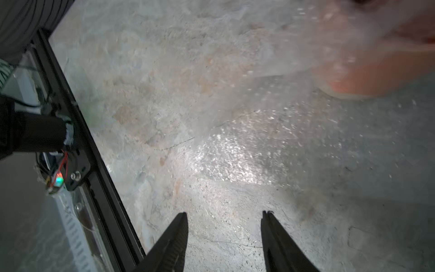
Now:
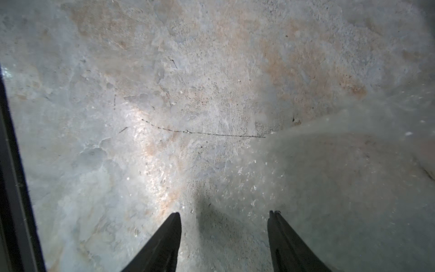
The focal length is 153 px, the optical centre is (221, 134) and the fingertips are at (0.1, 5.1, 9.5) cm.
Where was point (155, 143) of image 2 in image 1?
[163, 158]
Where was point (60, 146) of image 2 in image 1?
[127, 178]
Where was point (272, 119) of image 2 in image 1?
[214, 115]
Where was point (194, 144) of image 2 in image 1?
[180, 150]
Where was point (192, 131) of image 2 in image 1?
[177, 143]
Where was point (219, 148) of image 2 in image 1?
[192, 146]
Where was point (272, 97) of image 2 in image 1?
[210, 104]
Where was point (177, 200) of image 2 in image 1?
[181, 183]
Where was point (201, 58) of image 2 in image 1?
[169, 105]
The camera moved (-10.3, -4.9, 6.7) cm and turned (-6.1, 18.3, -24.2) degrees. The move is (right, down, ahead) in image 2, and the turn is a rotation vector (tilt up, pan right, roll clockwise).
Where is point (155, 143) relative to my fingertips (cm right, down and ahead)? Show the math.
Match in image 1: (163, 158)
Lens distortion: small
Without the rotation = (163, 158) rotated by (6.1, -18.3, 24.2) degrees = (96, 102)
Parallax in x = 96 - 155 = -59 px
Pixels from centre = 96 - 221 = -125 px
Depth = (focal length * move right - pixels from centre * move ahead) / parallax = (153 * (-10.3) - (-125) * 6.7) / (-59) = (-1575.9 - (-837.5)) / (-59) = -738.4 / (-59) = 12.5 cm
Right of the camera = (x - centre x) * depth / focal length = (155 - 221) * 12.5 / 153 = -5.4 cm
Down from the camera = (y - centre y) * depth / focal length = (143 - 134) * 12.5 / 153 = 0.7 cm
Offset = (right, down, depth) - fingertips = (-5.4, 0.7, 12.5) - (0.1, 5.1, 9.5) = (-5.5, -4.4, 3.0) cm
If I closed now, would that point be between the fingertips? no
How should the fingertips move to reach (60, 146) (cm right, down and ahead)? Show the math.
Match in image 1: (127, 178)
Lens distortion: small, but non-square pixels can throw off triangulation
Depth by eye ≈ 12.4 cm
Right of the camera = (x - centre x) * depth / focal length = (60 - 221) * 12.4 / 153 = -13.0 cm
Down from the camera = (y - centre y) * depth / focal length = (146 - 134) * 12.4 / 153 = 1.0 cm
Offset = (right, down, depth) - fingertips = (-13.0, 1.0, 12.4) - (0.1, 5.1, 9.5) = (-13.1, -4.1, 2.9) cm
If I closed now, would that point be between the fingertips? no
